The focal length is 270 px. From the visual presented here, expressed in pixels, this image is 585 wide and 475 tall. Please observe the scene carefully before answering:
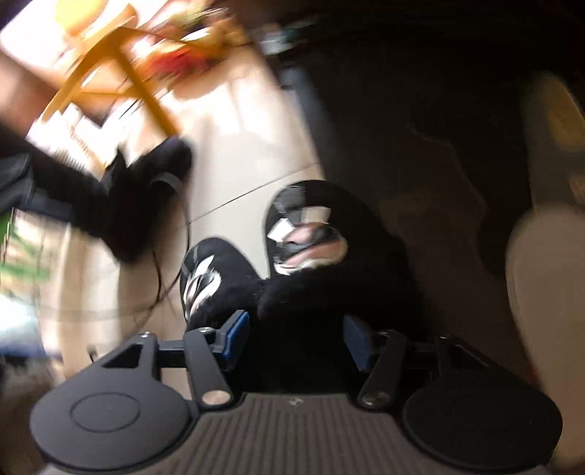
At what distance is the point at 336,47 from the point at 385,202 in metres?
0.340

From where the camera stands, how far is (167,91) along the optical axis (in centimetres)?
61.3

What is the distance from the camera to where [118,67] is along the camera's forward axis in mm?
298

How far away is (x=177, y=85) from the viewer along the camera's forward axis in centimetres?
59.9

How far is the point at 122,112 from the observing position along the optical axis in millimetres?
740

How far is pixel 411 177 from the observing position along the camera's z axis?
10.73 inches

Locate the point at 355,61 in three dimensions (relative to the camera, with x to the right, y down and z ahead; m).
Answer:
(0.099, -0.316, 0.357)

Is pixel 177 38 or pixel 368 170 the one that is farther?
pixel 177 38

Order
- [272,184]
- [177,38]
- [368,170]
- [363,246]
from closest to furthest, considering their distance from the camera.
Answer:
[363,246] < [368,170] < [272,184] < [177,38]

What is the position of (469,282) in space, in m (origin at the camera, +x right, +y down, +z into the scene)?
(0.164, 0.027, 0.219)

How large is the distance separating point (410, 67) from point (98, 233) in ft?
1.792

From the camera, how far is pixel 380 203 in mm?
279

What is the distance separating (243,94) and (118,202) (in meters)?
0.298

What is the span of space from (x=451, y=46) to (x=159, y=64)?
2.370 ft

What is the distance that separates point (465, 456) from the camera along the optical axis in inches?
1.30

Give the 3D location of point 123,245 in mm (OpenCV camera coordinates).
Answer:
(-290, -14, 393)

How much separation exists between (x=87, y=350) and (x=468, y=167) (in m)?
0.749

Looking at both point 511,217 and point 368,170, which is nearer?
point 511,217

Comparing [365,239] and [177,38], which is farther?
[177,38]

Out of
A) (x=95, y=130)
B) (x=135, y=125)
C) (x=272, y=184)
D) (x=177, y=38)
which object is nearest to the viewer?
(x=272, y=184)

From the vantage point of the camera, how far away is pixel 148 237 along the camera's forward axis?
428 millimetres

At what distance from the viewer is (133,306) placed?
0.400 m

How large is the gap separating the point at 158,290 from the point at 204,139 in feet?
0.906
